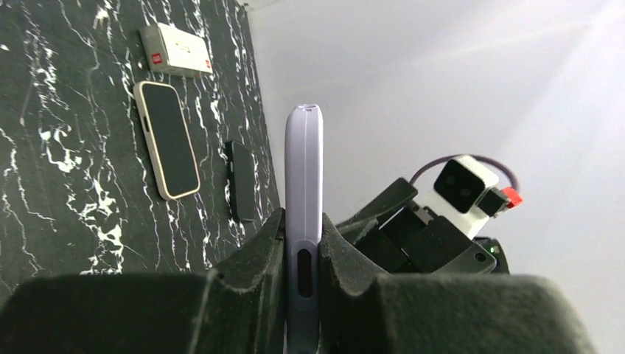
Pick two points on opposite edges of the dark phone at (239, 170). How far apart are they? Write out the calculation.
Real span ≈ 14.9 cm
Edges: (237, 142), (245, 220)
Span in the image = √((245 − 237)² + (220 − 142)²) = 78 px
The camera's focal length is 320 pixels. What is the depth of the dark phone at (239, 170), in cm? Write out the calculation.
Distance from the camera = focal length × real span / span in the image = 320 × 14.9 / 78 = 61.1 cm
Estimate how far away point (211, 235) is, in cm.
49.0
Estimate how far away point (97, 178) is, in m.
0.318
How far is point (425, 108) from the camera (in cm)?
72.9
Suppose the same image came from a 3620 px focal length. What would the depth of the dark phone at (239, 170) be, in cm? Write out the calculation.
Distance from the camera = focal length × real span / span in the image = 3620 × 14.9 / 78 = 691.5 cm
